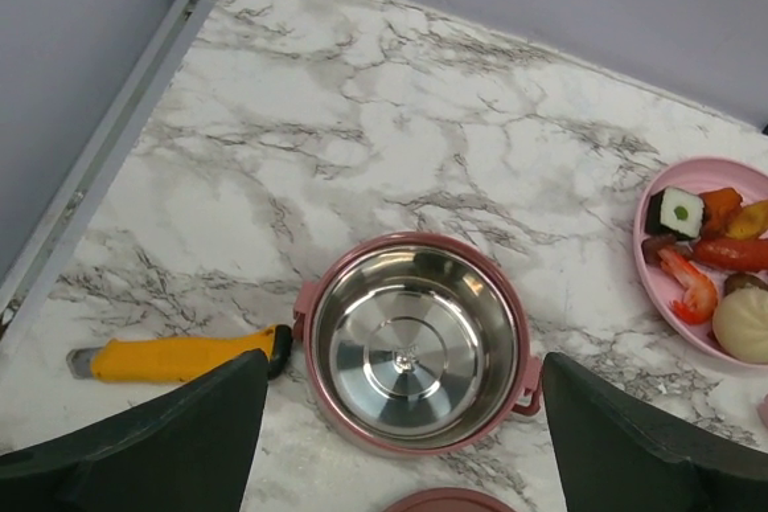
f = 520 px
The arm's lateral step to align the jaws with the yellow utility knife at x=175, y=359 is 159 mm left.
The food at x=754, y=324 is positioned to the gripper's right.
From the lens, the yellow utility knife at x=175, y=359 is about 339 mm away.
